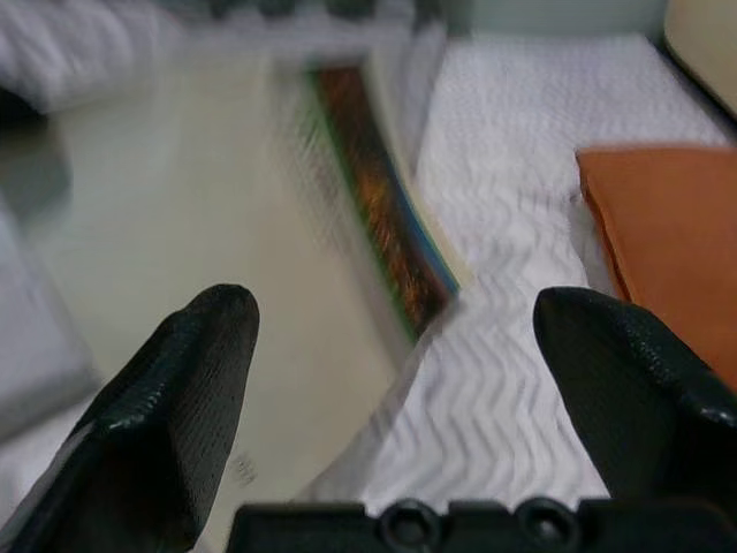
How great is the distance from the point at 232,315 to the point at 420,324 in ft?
0.783

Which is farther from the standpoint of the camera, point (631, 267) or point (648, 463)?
point (631, 267)

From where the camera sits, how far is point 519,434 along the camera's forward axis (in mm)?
311

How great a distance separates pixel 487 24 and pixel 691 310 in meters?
0.758

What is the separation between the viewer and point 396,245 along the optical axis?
0.999ft

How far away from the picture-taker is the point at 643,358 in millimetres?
68

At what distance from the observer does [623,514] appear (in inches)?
1.93

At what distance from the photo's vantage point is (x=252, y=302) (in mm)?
104

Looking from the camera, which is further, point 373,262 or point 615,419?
point 373,262

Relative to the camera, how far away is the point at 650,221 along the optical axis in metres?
0.357

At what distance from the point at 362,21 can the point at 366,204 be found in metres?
0.675

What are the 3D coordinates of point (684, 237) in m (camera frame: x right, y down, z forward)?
(0.227, -0.026, 0.334)

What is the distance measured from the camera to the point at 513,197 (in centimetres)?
50.4

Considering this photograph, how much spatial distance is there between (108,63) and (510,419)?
0.742 meters

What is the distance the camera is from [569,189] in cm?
51.3

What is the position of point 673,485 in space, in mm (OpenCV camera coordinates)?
(40, 28, 62)

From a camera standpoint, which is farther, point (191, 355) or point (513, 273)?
point (513, 273)

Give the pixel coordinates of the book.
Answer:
(380, 225)
